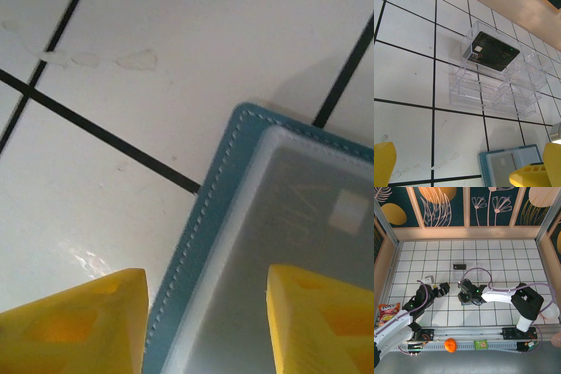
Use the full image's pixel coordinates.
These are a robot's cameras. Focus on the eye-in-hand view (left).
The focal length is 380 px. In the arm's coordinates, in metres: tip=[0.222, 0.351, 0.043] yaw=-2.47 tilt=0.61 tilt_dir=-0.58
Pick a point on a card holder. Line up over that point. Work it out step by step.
Card holder: at (215, 188)
Where the gripper would land: (221, 269)
Error right in the picture ~ -0.001 m
Error up in the picture ~ 0.025 m
Picture right, in the arm's axes = (cos(yaw), sin(yaw)) = (cos(-2.47), sin(-2.47)) = (-0.783, -0.622)
Picture up, in the arm's axes = (-sin(yaw), cos(yaw)) = (0.622, -0.783)
Move = error right * picture right + error up * picture up = -0.001 * (-0.783, -0.622) + 0.025 * (0.622, -0.783) = (0.016, -0.019) m
Goal = tip + move = (0.222, 0.351) + (0.016, -0.019) = (0.238, 0.332) m
Distance to move = sqrt(0.016**2 + (-0.019)**2) = 0.025 m
Already lined up (within 0.02 m)? 0.025 >= 0.02, so no
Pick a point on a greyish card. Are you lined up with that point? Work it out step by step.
Greyish card: at (359, 232)
Where the gripper would land: (221, 269)
Error right in the picture ~ 0.040 m
Error up in the picture ~ 0.012 m
Picture right, in the arm's axes = (cos(yaw), sin(yaw)) = (cos(-2.47), sin(-2.47)) = (-0.783, -0.622)
Picture up, in the arm's axes = (-sin(yaw), cos(yaw)) = (0.622, -0.783)
Move = error right * picture right + error up * picture up = 0.040 * (-0.783, -0.622) + 0.012 * (0.622, -0.783) = (-0.024, -0.034) m
Goal = tip + move = (0.222, 0.351) + (-0.024, -0.034) = (0.198, 0.317) m
Distance to move = sqrt((-0.024)**2 + (-0.034)**2) = 0.042 m
Lined up (within 0.02 m)? 0.042 >= 0.02, so no
